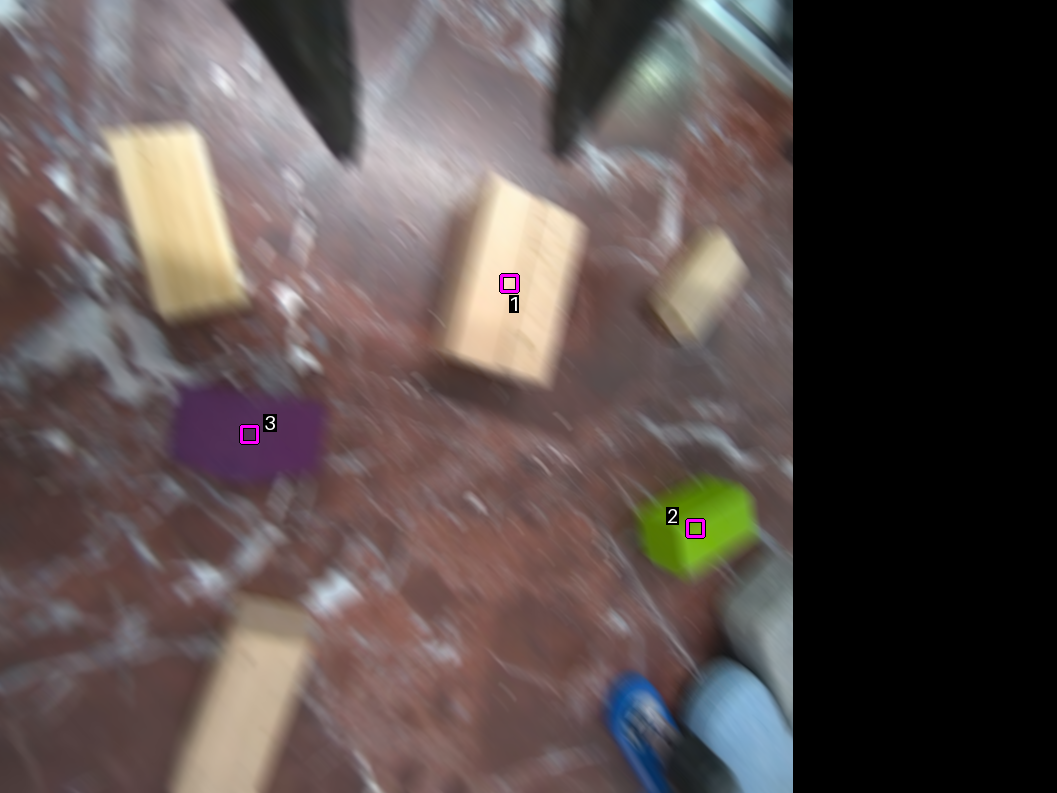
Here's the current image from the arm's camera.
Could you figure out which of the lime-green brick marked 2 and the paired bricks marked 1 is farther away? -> the lime-green brick
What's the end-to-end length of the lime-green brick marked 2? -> 0.071 m
